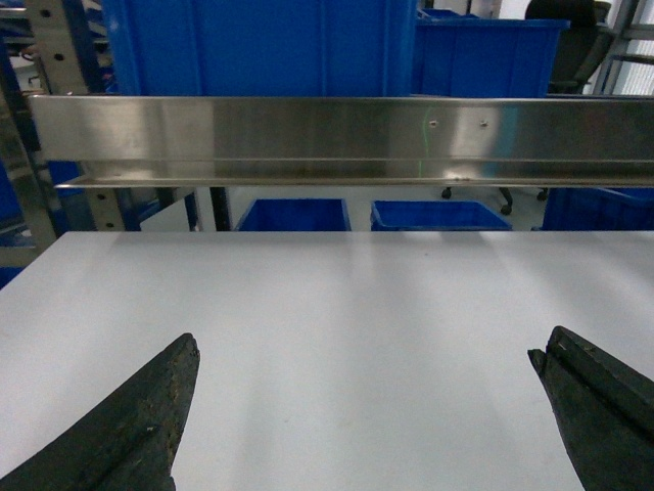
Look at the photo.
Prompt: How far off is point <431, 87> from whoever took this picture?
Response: 0.930 meters

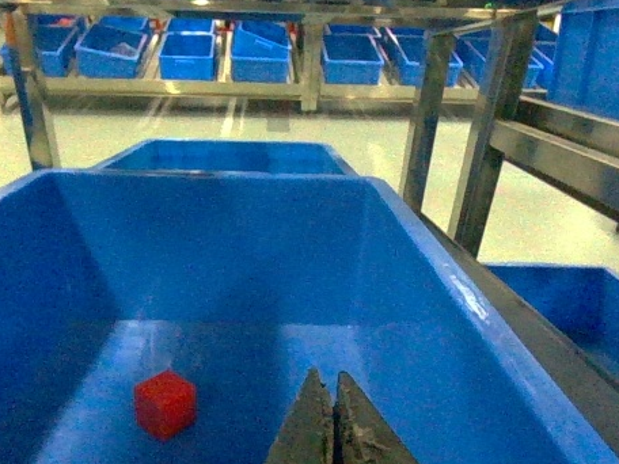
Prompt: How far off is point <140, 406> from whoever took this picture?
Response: 0.420 meters

